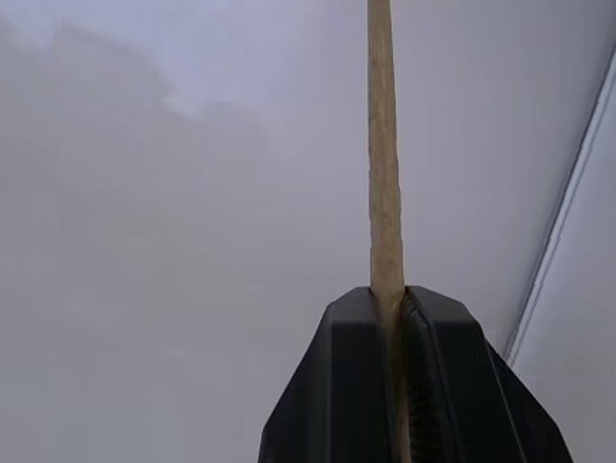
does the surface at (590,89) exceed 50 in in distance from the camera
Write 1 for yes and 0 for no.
0
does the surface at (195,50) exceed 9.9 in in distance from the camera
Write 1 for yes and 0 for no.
1
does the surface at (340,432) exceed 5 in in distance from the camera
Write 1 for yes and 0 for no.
0
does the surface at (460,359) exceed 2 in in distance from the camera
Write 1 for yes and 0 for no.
1
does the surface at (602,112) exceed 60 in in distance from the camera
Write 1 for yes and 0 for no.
0
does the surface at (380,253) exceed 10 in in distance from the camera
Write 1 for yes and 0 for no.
0
